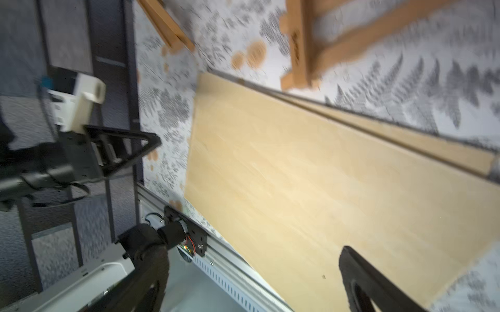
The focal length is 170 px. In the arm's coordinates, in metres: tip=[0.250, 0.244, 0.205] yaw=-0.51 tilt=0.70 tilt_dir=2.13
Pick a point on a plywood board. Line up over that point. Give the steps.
Plywood board: at (297, 184)
Spot straight below the gripper: (334, 179)
Error right in the image ≈ -0.052 m
Error up in the image ≈ -0.016 m
Image right, in the arm's axes = (cos(yaw), sin(yaw)) = (cos(-0.51), sin(-0.51)) = (0.873, -0.488)
Image up, in the arm's axes = (-sin(yaw), cos(yaw)) = (0.488, 0.873)
Move = error right · image right + error up · image up = -0.052 · (0.873, -0.488) + (-0.016) · (0.488, 0.873) = (-0.053, 0.011) m
Target = tip + move = (0.250, 0.244) + (-0.053, 0.011) = (0.197, 0.255) m
Length of the move = √((-0.053)² + 0.011²) = 0.054 m
Lined up before moving (within 0.02 m)? 0.054 ≥ 0.02, so no
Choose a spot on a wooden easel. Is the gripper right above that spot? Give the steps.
Wooden easel: at (170, 33)
Spot straight below the gripper: (334, 179)
Error right in the image ≈ -0.321 m
Error up in the image ≈ 0.248 m
Image right, in the arm's axes = (cos(yaw), sin(yaw)) = (cos(-0.51), sin(-0.51)) = (0.873, -0.488)
Image up, in the arm's axes = (-sin(yaw), cos(yaw)) = (0.488, 0.873)
Move = error right · image right + error up · image up = -0.321 · (0.873, -0.488) + 0.248 · (0.488, 0.873) = (-0.159, 0.373) m
Target = tip + move = (0.250, 0.244) + (-0.159, 0.373) = (0.091, 0.617) m
Length of the move = √((-0.159)² + 0.373²) = 0.405 m
Lined up (within 0.02 m)? 0.405 ≥ 0.02, so no
